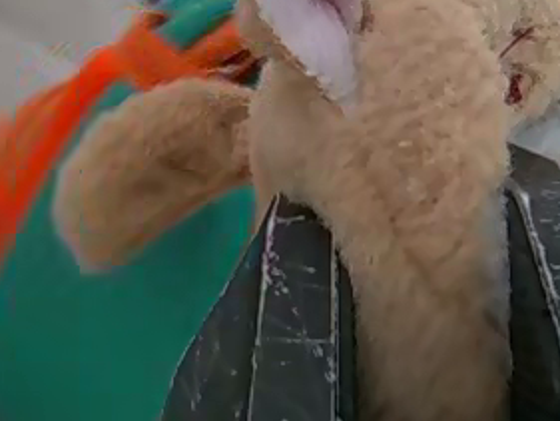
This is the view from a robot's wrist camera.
I need the actual distance from the surface at (280, 36) to the surface at (537, 280), not the on-screen one. Answer: The real-world distance between the surface at (280, 36) and the surface at (537, 280) is approximately 3.4 cm.
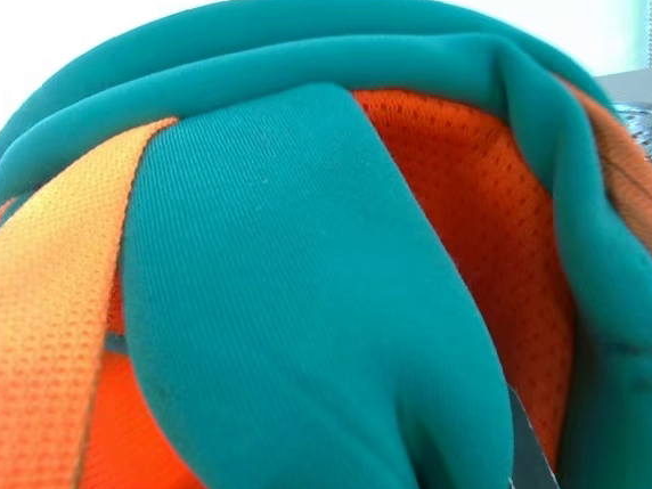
I need the actual distance from the surface at (451, 129) to the surface at (80, 254), not the on-screen one. Answer: The real-world distance between the surface at (451, 129) and the surface at (80, 254) is approximately 6.2 cm.
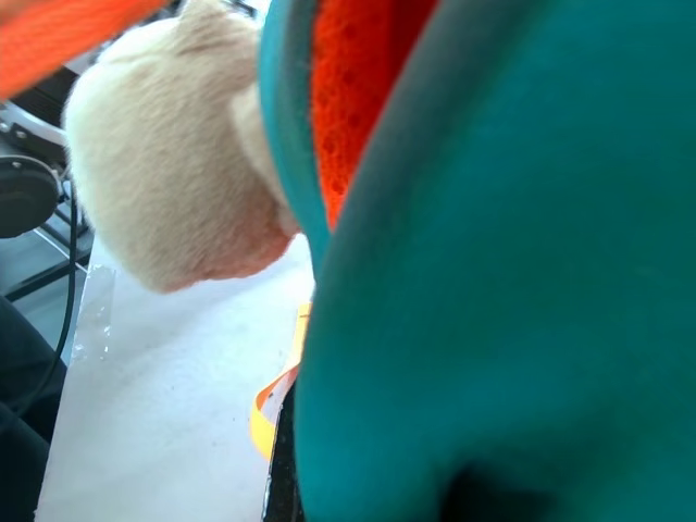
I need the actual distance from the surface at (166, 482) to the surface at (53, 455), not the on-screen one. Answer: The real-world distance between the surface at (166, 482) and the surface at (53, 455) is approximately 9.3 cm.
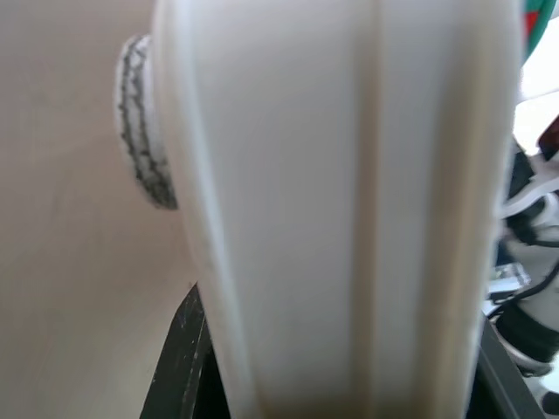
I need the actual distance from the surface at (388, 393) to the surface at (449, 236), not the on-screen one. Answer: The real-world distance between the surface at (388, 393) and the surface at (449, 236) is approximately 3.0 cm.
